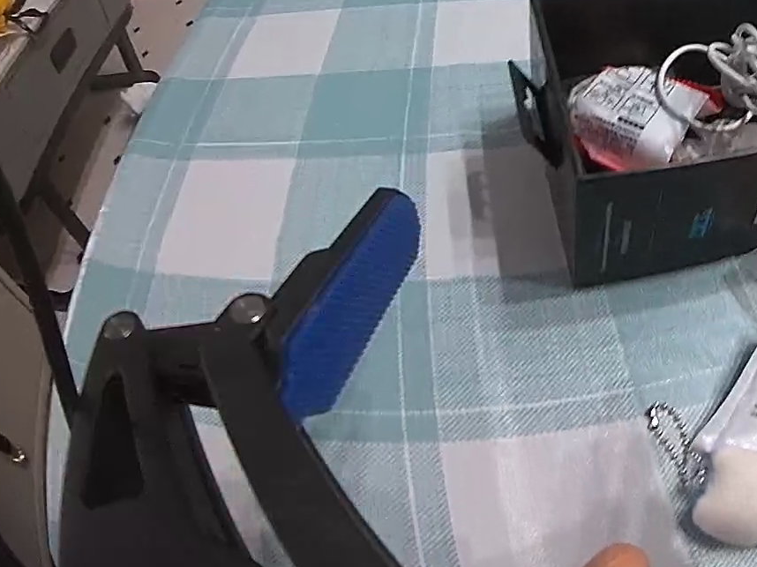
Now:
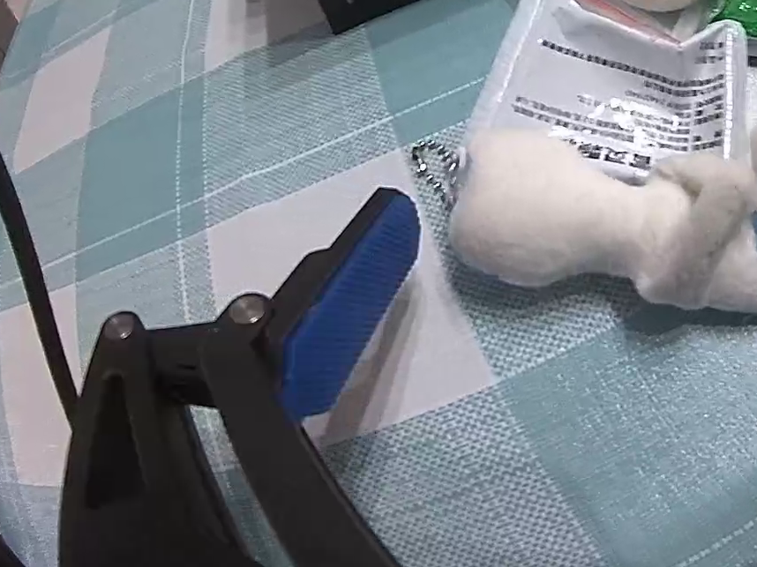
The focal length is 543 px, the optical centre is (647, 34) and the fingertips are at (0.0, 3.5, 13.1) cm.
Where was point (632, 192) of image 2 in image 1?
out of view
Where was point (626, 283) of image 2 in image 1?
out of view
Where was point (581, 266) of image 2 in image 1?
out of view
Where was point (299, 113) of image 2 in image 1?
[541, 361]
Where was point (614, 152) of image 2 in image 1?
out of view
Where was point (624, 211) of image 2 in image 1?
out of view
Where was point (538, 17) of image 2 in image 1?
out of view
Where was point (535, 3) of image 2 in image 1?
out of view
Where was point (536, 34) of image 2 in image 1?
out of view
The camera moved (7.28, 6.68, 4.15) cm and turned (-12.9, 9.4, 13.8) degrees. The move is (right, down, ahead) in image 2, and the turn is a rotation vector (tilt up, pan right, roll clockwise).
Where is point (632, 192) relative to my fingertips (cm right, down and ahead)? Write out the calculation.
Match in image 1: out of view, so can't triangulate
Estimated depth ≈ 11.9 cm
Right of the camera = (x − centre x) × depth ÷ focal length = (632 − 647) × 11.9 ÷ 543 = -0.3 cm
Down from the camera = (y − centre y) × depth ÷ focal length = (192 − 34) × 11.9 ÷ 543 = 3.5 cm
Offset = (right, down, depth) − fingertips = (-0.3, 3.5, 11.9) − (0.0, 3.5, 13.1) = (-0.3, 0.0, -1.2) cm
Is that point where the fingertips would close? yes
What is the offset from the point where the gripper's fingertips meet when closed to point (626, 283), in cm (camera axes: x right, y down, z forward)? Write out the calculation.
Match in image 1: out of view, so can't triangulate
Estimated depth ≈ 12.5 cm
Right of the camera ≈ -0.5 cm
Down from the camera ≈ 6.2 cm
Offset = (right, down, depth) − fingertips = (-0.5, 6.2, 12.5) − (0.0, 3.5, 13.1) = (-0.5, 2.7, -0.6) cm
Is that point where the fingertips would close? no
